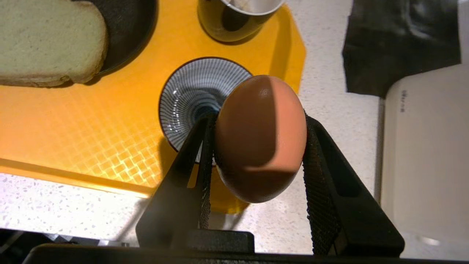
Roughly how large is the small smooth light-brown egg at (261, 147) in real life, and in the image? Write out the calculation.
Real span ~ 6.1 cm
Edge pixels: (261, 75), (261, 202)
Span in the image = 202 - 75 = 127 px
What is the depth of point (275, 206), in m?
0.30
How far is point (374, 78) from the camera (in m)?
0.40
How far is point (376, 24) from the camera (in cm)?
38.8
